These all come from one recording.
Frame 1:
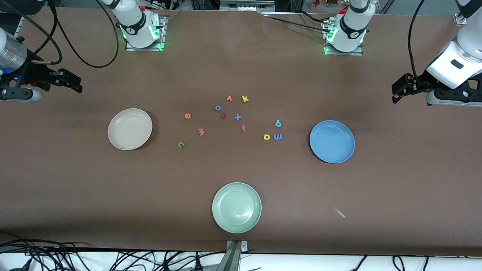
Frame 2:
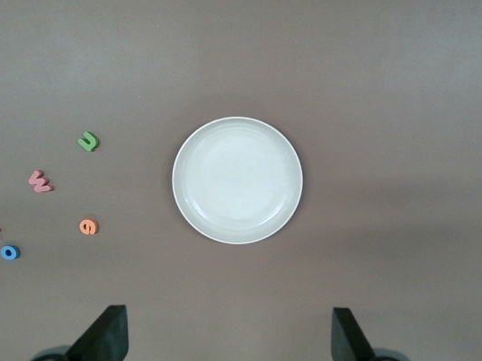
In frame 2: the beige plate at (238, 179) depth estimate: 0.55 metres
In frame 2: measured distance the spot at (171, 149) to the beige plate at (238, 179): 0.11 metres
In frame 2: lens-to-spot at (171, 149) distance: 0.55 metres
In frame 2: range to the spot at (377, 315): 0.59 metres
